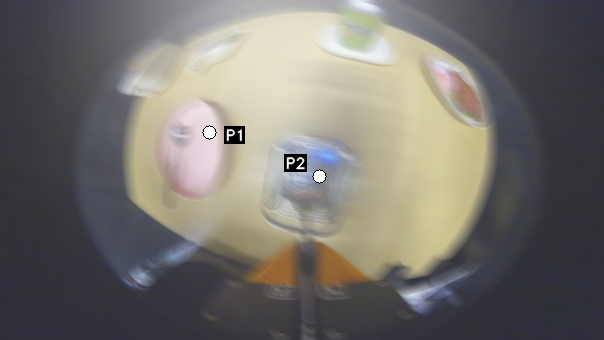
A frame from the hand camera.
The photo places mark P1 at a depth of 25.0 centimeters.
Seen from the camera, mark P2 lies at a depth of 22.9 centimeters.
